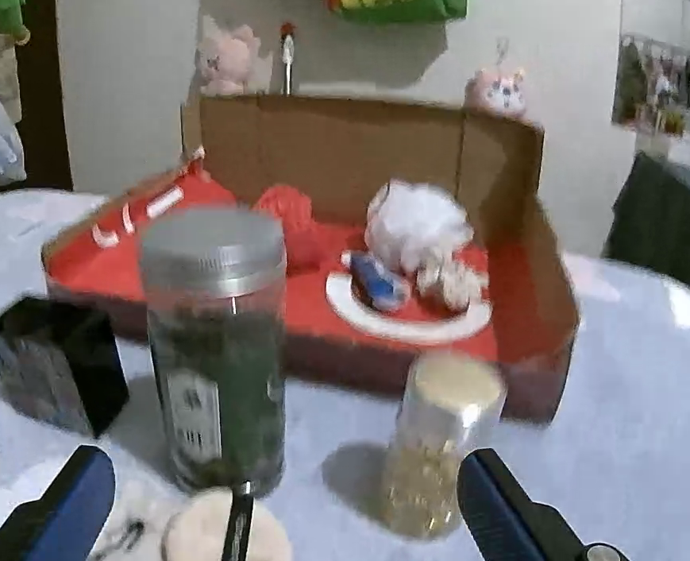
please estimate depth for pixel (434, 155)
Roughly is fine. roughly 47cm
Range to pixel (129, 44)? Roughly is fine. roughly 134cm
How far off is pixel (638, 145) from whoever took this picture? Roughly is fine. roughly 118cm
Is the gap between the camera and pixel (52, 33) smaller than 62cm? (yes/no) no
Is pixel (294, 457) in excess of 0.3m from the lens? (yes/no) no
